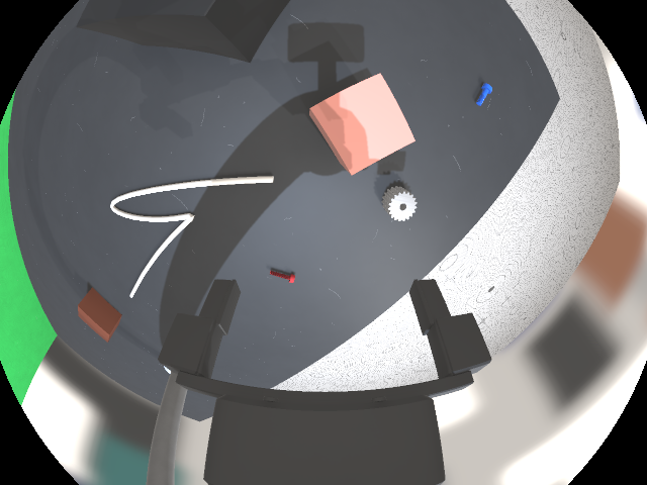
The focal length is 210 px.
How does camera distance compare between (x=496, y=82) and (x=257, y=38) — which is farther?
(x=496, y=82)

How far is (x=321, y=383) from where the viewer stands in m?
2.175

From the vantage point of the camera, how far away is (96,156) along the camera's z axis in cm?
13.7

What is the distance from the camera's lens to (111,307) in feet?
0.832

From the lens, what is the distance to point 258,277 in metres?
0.237

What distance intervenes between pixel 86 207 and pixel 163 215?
0.161 metres

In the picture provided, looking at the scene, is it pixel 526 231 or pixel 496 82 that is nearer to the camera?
pixel 496 82

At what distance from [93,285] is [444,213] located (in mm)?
583

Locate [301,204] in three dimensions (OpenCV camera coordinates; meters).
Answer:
(-0.020, -0.036, 0.199)

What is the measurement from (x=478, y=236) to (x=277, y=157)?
5.318ft

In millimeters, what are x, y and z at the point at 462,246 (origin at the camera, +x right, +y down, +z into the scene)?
(995, 25, 1312)

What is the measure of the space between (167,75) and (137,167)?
0.329ft

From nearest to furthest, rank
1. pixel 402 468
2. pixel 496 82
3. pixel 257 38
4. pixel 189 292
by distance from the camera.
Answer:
pixel 402 468 < pixel 257 38 < pixel 496 82 < pixel 189 292

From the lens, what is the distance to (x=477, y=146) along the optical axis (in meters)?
0.175

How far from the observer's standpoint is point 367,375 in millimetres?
2156

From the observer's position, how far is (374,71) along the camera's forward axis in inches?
5.50

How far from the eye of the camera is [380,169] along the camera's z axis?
0.612 feet
